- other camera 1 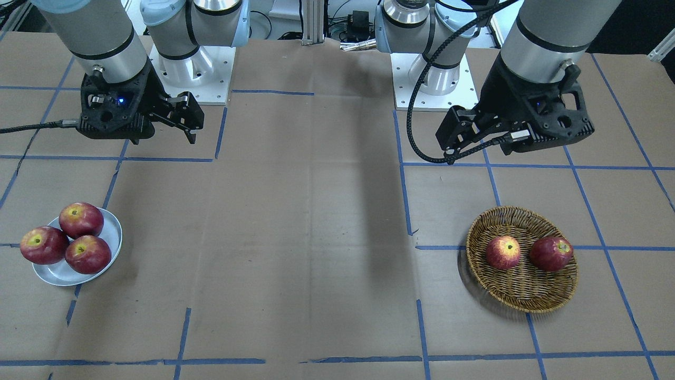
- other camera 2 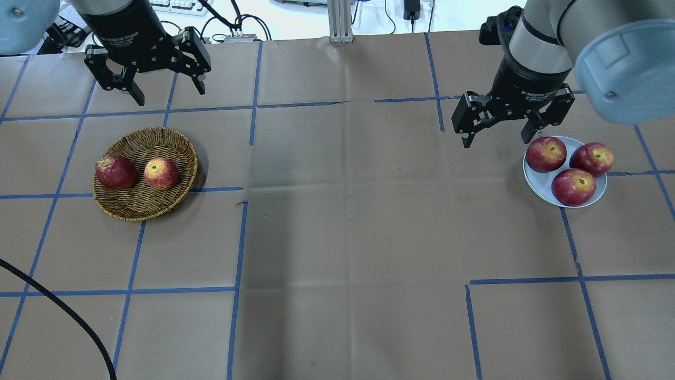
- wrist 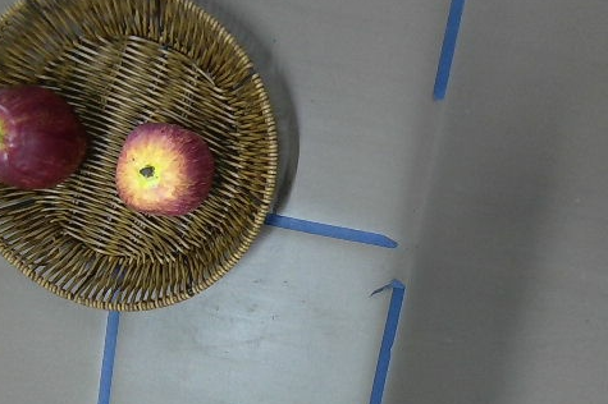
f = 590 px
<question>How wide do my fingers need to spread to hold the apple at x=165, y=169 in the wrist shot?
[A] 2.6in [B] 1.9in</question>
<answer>A</answer>
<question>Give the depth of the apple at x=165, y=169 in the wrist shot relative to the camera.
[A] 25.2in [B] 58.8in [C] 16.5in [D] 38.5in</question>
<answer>C</answer>
